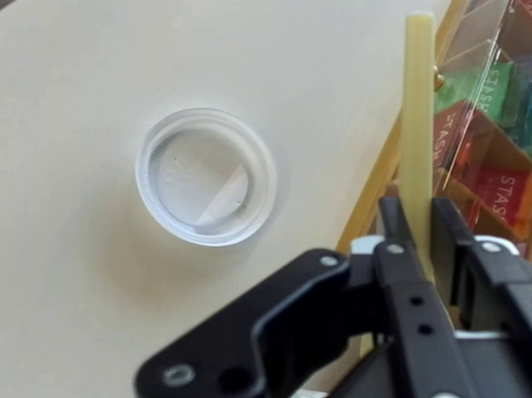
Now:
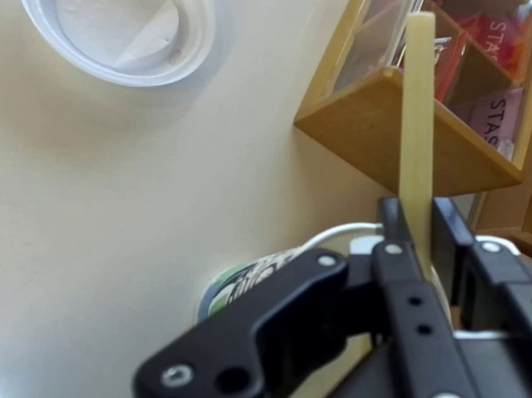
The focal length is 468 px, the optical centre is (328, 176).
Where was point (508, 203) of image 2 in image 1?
hidden
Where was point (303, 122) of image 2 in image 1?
hidden
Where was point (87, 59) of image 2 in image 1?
[179, 226]
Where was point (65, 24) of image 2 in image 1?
[163, 194]
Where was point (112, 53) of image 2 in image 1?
[195, 215]
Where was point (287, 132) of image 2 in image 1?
hidden
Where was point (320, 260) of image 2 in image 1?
on the gripper
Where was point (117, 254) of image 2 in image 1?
hidden
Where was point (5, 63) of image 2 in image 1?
[117, 229]
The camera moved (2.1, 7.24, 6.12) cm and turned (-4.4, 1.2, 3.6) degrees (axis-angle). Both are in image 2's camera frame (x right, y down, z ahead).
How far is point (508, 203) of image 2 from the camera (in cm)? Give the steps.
Same point in image 1: hidden, so can't triangulate
Depth by eye ≈ 36.1 cm
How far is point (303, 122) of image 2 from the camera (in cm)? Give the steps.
Same point in image 1: hidden, so can't triangulate
Depth by eye ≈ 29.8 cm
